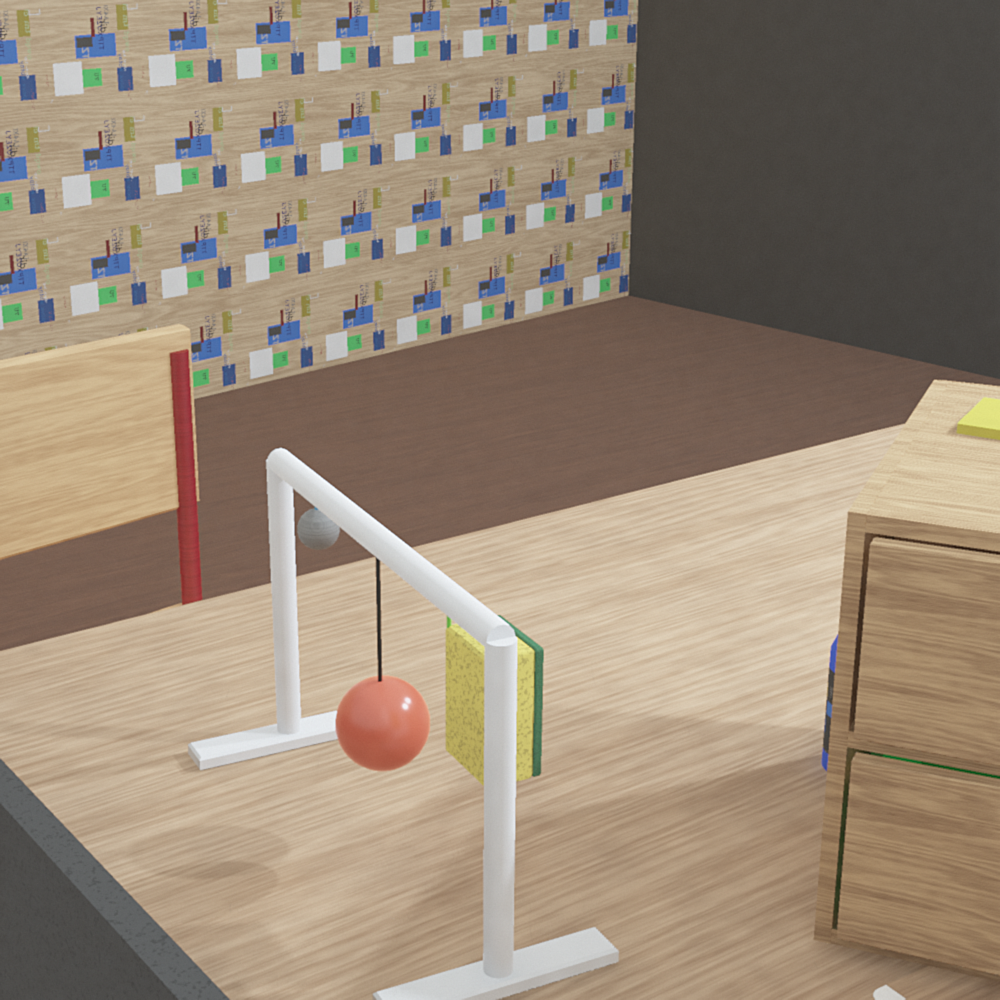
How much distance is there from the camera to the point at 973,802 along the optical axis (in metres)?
1.076

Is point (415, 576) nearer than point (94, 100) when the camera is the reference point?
Yes

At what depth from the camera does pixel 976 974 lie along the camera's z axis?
1.126 meters

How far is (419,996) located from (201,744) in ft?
1.235

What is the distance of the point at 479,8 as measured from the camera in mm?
5323

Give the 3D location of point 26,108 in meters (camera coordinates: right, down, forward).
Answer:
(-1.172, -0.969, 4.345)

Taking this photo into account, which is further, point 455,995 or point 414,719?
point 414,719

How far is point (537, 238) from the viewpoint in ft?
18.877

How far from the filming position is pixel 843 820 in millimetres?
1138

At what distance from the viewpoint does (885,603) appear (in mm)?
1057

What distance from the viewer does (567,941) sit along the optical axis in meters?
1.140

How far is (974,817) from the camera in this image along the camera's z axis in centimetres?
107.9

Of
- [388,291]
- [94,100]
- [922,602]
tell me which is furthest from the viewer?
[388,291]

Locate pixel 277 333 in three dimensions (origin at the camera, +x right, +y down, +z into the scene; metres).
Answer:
(-0.644, -0.482, 5.083)

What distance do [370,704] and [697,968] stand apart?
0.279 m

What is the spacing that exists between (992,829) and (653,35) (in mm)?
5035

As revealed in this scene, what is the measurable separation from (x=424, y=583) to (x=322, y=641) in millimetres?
522

